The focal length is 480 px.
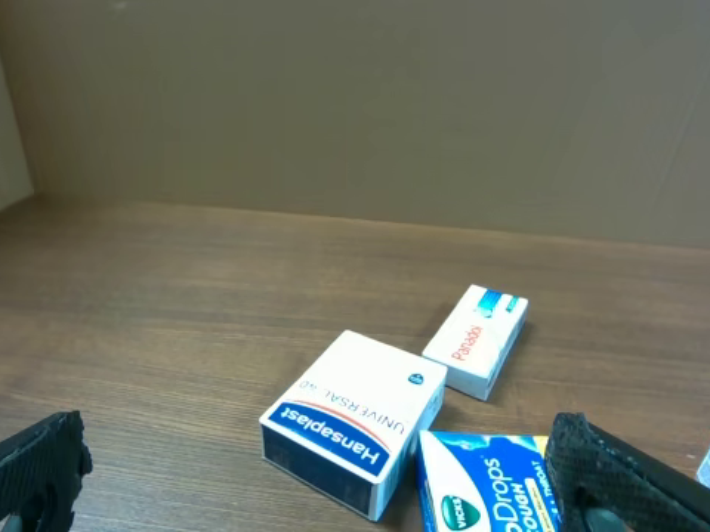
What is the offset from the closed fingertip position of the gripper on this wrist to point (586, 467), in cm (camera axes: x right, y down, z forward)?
(4.7, 0.1, -1.0)

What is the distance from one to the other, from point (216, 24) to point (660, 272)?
55.9 centimetres

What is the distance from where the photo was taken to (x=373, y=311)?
44.6 cm

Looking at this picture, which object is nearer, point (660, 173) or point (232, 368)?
point (232, 368)

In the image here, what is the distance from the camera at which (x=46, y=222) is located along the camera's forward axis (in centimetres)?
57.8

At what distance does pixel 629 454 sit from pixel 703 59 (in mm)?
568

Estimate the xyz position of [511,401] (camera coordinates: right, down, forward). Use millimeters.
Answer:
(112, 98, 355)

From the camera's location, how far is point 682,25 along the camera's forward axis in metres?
0.485

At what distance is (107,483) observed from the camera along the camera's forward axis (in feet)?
0.888

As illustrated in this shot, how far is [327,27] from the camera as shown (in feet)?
1.699

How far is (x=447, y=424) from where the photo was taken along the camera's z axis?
330 millimetres

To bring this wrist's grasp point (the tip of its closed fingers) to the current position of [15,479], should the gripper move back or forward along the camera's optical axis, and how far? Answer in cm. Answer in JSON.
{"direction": "back", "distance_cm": 2.4}

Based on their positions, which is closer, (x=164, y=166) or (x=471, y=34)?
(x=471, y=34)

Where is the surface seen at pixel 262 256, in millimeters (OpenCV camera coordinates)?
(-103, -11, 528)

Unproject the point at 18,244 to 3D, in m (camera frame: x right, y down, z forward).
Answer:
(-0.389, -0.025, 0.525)

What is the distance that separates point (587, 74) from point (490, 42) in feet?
0.351

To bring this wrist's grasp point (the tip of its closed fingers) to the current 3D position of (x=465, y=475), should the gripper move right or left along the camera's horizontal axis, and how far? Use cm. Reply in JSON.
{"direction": "right", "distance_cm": 6.7}

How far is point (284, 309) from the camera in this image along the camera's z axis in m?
0.441

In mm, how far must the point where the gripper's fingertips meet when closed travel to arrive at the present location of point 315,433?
186

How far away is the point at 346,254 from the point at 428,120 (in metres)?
0.180

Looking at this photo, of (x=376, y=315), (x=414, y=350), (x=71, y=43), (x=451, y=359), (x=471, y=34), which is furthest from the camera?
(x=71, y=43)

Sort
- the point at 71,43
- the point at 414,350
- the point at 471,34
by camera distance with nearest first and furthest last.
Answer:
the point at 414,350
the point at 471,34
the point at 71,43

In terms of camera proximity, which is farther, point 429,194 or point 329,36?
point 429,194

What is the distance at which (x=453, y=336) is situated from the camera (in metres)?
0.377

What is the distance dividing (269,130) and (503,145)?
0.275 meters

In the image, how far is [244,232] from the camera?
57.8 cm

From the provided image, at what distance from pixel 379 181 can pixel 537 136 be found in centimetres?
18.4
